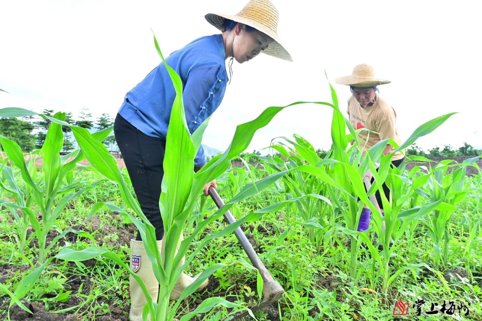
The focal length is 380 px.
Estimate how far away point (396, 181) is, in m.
1.926
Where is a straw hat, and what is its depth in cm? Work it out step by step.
Location: (361, 77)
Opposite edges: (335, 78), (391, 81)
Size in the image = sqrt((391 - 335)^2 + (81 - 78)^2) = 56 px
Actual size ≈ 45.2 cm
Depth = focal length * actual size / size in the image = 380 * 45.2 / 56 = 306.7 cm
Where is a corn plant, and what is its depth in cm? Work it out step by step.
Location: (357, 190)
Opposite edges: (330, 84), (385, 300)
Size in the image = sqrt((385 - 330)^2 + (300 - 84)^2) = 223 px
Actual size ≈ 101.3 cm
Depth = focal length * actual size / size in the image = 380 * 101.3 / 223 = 172.6 cm
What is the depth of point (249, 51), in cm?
182.6
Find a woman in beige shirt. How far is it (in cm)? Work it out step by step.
Location: (372, 121)
Opposite edges: (364, 63), (375, 235)
Size in the image = sqrt((375 - 364)^2 + (235 - 63)^2) = 172 px
Actual size ≈ 137.0 cm
Depth = focal length * actual size / size in the image = 380 * 137.0 / 172 = 302.7 cm
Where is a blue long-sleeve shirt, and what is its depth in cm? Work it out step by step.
Location: (194, 90)
Opposite edges: (137, 128), (223, 50)
Size in the image = sqrt((223 - 137)^2 + (128 - 50)^2) = 116 px
Actual size ≈ 52.4 cm
Depth = focal length * actual size / size in the image = 380 * 52.4 / 116 = 171.7 cm
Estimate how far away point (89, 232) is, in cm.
245.5
